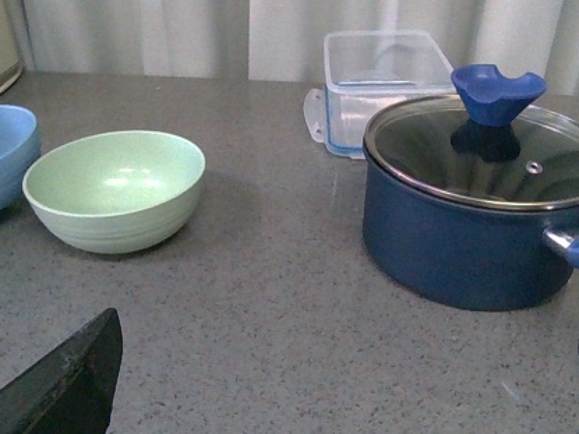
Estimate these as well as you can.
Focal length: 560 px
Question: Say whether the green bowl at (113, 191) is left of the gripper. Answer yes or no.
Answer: yes

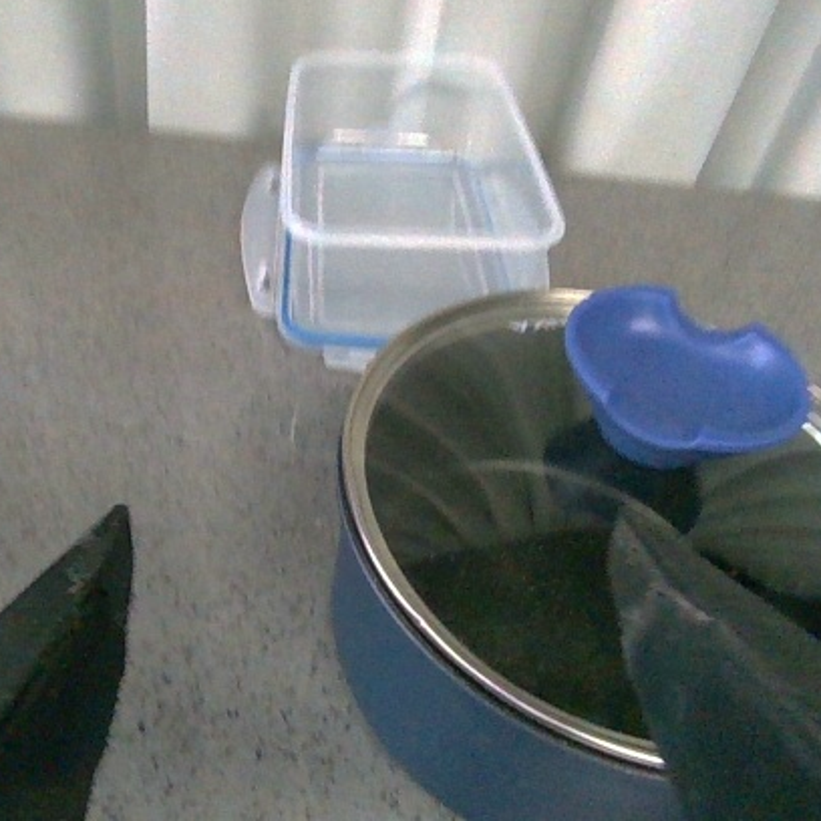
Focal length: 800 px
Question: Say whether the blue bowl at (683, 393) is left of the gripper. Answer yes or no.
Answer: no

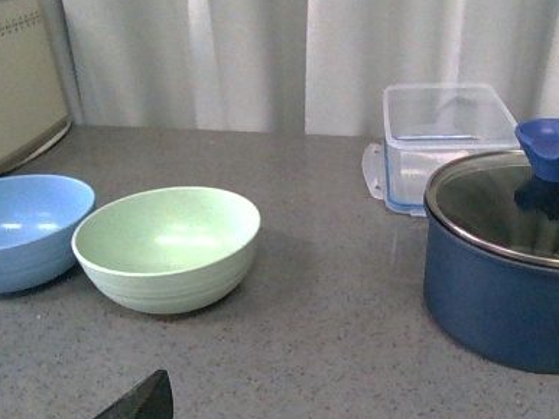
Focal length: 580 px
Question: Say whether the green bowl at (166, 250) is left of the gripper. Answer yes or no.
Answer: yes

